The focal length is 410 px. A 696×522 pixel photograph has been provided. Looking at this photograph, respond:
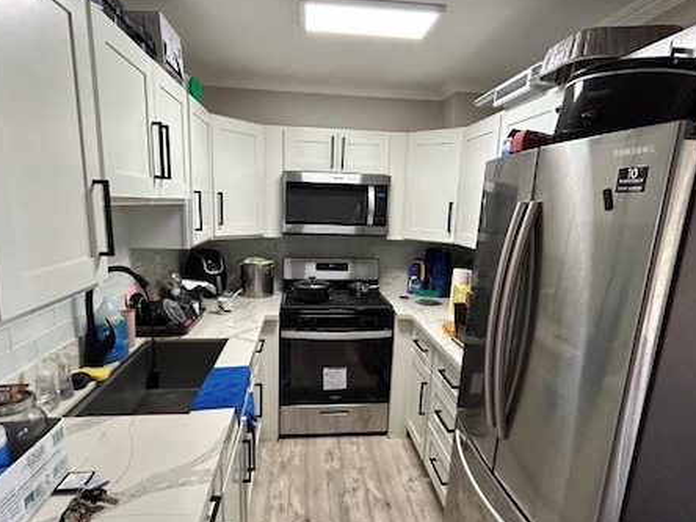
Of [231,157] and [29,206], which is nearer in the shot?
[29,206]

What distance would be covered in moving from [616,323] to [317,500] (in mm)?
1900

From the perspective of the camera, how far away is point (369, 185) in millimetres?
2834

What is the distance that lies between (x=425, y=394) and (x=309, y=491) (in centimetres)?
85

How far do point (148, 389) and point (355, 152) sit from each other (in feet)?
6.41

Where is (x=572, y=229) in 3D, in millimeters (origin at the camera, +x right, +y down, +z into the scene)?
(544, -72, 989)

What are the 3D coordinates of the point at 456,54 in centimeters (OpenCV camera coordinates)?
(62, -117, 242)

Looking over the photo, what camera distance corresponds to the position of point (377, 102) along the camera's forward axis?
319 cm

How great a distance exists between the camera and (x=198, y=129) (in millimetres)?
2303

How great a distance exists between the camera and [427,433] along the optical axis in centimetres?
230

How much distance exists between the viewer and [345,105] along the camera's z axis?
10.4ft

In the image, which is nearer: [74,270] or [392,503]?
[74,270]

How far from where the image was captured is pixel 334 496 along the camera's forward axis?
2.18m

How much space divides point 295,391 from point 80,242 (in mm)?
1924

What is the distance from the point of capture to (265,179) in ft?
9.41

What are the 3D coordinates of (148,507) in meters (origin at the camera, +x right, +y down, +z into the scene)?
(-0.44, 0.54, 0.87)

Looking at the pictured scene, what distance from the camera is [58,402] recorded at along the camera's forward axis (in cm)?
132

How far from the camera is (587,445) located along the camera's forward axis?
888 millimetres

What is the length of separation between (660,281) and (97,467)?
1.33 meters

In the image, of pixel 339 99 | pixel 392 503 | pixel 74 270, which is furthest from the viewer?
pixel 339 99

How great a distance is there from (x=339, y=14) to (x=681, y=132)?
1.59 metres

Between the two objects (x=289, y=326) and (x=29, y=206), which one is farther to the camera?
(x=289, y=326)

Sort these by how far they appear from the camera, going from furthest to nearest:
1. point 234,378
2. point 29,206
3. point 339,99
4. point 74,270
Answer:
1. point 339,99
2. point 234,378
3. point 74,270
4. point 29,206
